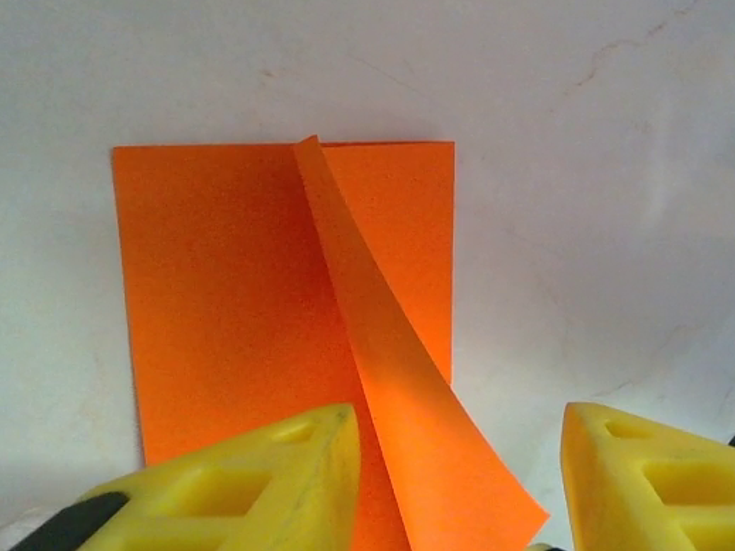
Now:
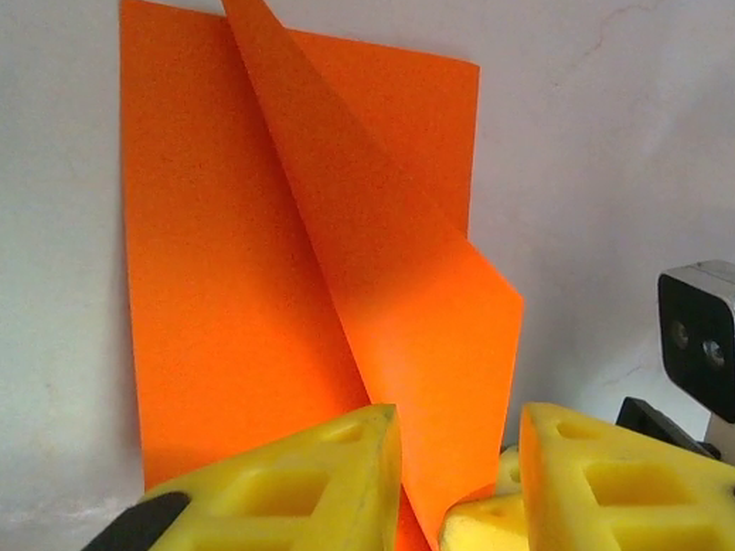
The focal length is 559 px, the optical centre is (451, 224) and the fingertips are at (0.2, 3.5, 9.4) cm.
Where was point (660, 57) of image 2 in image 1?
[650, 89]
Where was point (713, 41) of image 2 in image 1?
[701, 75]
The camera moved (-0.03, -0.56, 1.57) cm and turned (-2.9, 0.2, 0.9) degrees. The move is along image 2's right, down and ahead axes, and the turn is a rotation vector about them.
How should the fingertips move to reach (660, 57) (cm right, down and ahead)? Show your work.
Same point in image 1: (650, 89)
Lens distortion: small, but there's too little parallax to triangulate reliably
Depth by eye ≈ 25.1 cm
Right of the camera ≈ 9.5 cm
Down from the camera ≈ -7.6 cm
Offset = (right, down, depth) - fingertips = (9.5, -7.6, 25.1) - (0.2, 3.5, 9.4) = (9.3, -11.1, 15.7) cm
Between the fingers? no
